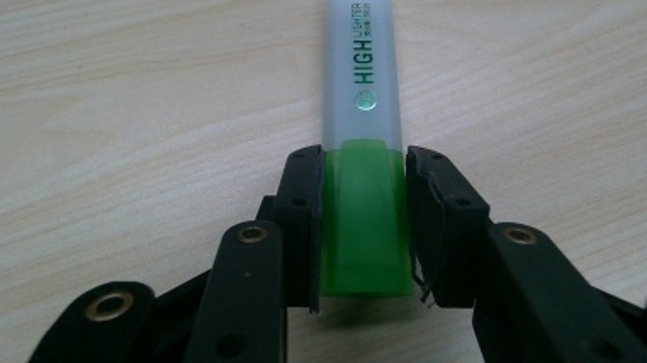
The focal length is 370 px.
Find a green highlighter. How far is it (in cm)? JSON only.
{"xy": [365, 231], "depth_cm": 8.1}
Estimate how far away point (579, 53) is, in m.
0.141
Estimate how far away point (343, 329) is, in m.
0.099
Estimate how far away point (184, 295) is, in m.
0.067
